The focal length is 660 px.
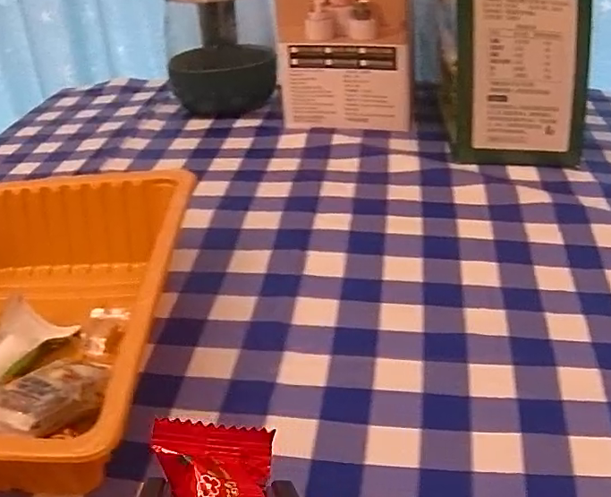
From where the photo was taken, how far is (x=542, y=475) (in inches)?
12.54

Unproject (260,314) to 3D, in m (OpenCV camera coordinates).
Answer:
(-0.029, 0.044, 0.440)

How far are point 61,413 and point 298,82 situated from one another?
1.522ft

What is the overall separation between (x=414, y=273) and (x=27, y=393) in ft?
0.899

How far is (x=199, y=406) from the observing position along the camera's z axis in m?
0.371

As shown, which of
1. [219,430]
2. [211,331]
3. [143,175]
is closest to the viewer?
[219,430]

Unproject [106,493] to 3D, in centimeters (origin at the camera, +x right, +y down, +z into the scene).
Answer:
(-10.1, 12.5, 31.7)

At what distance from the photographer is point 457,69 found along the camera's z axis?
57.4cm

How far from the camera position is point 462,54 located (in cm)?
56.7

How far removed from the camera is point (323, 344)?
0.414m

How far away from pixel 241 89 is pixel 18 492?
0.529 m

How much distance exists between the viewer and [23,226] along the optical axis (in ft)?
1.604

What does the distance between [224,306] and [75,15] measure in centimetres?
88.5

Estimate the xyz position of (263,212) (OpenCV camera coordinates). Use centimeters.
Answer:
(-3.4, -3.0, 55.3)

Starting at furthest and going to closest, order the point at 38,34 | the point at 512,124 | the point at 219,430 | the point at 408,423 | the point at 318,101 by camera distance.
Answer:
the point at 38,34 > the point at 318,101 > the point at 512,124 > the point at 408,423 > the point at 219,430

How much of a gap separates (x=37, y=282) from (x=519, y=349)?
35.0 cm

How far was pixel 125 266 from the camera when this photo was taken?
0.495m

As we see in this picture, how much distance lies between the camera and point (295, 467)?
331mm

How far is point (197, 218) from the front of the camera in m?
0.549

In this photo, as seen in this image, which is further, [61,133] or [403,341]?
[61,133]

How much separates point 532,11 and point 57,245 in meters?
0.444

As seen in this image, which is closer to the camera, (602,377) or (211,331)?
(602,377)

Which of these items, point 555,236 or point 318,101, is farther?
point 318,101
